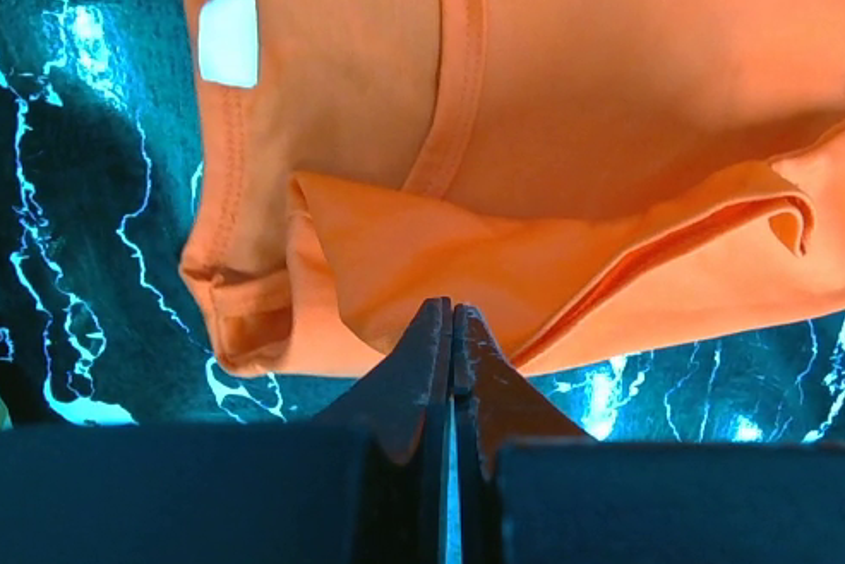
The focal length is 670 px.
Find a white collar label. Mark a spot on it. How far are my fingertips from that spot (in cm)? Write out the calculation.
Where the fingertips would meet: at (455, 322), depth ≈ 14.9 cm
White collar label: at (228, 40), depth ≈ 20.1 cm
Forward = object depth − fingertip depth = 20.1 − 14.9 = 5.2 cm
Right of the fingertips ≈ -6.9 cm
Down from the fingertips ≈ -7.8 cm
Total distance = √(forward² + right² + down²) = √(5.2² + (-6.9)² + (-7.8)²) = 11.6 cm
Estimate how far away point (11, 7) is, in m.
0.186
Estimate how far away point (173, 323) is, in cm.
23.9
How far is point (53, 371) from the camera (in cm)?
23.3
